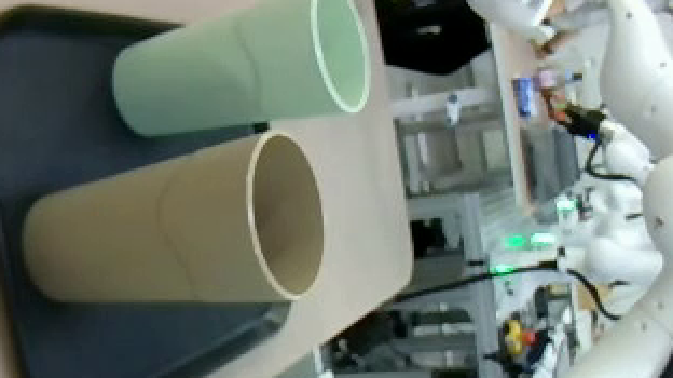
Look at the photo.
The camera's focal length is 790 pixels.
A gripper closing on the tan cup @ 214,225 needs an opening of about 7 centimeters.
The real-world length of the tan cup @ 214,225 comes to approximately 17 centimeters.
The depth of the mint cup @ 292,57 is 44 centimeters.
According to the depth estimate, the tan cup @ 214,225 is 36 centimeters from the camera.
